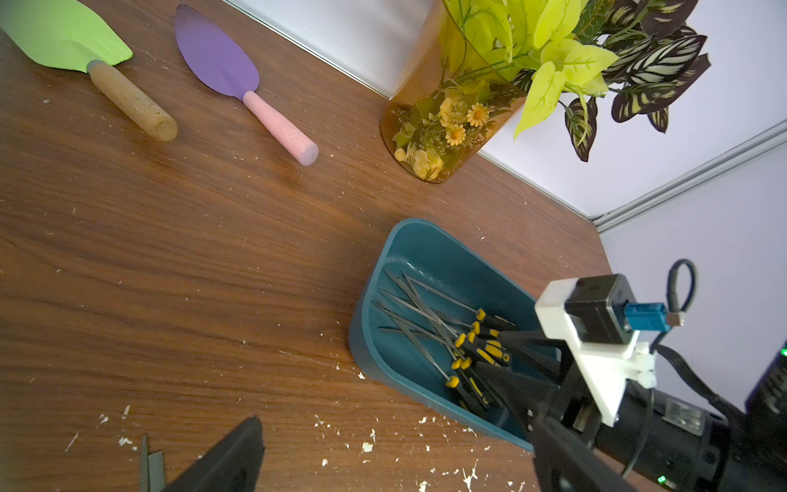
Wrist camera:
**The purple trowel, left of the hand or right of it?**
left

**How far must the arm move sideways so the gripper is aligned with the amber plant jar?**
right: 74 mm

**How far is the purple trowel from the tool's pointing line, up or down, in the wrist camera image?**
up: 139 mm

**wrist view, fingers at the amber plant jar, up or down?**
up

